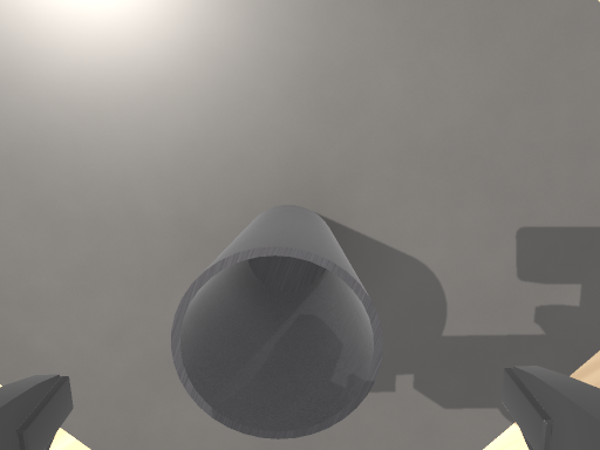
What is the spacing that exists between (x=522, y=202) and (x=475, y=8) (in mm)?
96

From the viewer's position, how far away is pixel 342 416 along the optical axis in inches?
6.97

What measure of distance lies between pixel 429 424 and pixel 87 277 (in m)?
0.21

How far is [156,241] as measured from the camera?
0.27m

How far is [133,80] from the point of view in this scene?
25.0cm

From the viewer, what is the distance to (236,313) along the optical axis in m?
0.23

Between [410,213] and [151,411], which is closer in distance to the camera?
[410,213]

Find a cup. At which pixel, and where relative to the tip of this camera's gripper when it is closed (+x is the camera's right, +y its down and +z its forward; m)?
(278,331), offset (-0.007, 0.011, 0.118)

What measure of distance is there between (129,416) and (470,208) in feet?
0.72

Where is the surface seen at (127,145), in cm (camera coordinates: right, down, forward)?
(-8.5, -3.9, 25.9)

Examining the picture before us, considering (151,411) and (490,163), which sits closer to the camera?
(490,163)

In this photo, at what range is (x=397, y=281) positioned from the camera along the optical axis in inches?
10.82

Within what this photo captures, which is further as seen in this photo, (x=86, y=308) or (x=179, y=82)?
(x=86, y=308)

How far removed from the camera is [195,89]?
0.25 meters

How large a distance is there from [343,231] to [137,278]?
11.2 centimetres

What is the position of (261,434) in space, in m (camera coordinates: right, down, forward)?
(-0.013, 0.072, 0.179)

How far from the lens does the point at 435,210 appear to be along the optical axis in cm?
26.4

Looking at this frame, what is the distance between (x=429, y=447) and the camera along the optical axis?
301 mm
